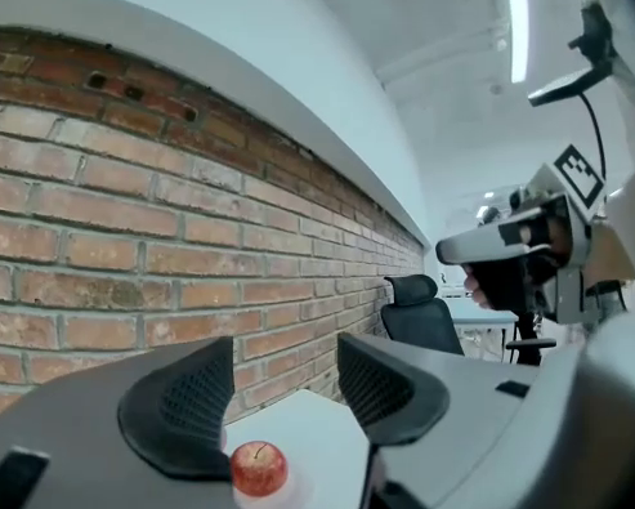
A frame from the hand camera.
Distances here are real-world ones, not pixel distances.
Judging from the image, how far is pixel (246, 206) from pixel (412, 88)? No need to be exact.
around 266 centimetres
In this image, is pixel (246, 206) over 20 centimetres away from the camera?
yes
What depth does the camera see pixel (240, 268) at? No need to be exact.
around 36 centimetres
camera to pixel (412, 88) distance pls
No need to be exact.
around 178 centimetres
What's the camera's distance to pixel (289, 268)? No need to be exact.
around 47 centimetres
Using depth, how far is pixel (383, 375) from pixel (396, 107)? No need to be exact.
around 284 centimetres
Can you tell how far pixel (383, 375) is from the camera? No need to be exact.
around 6 centimetres
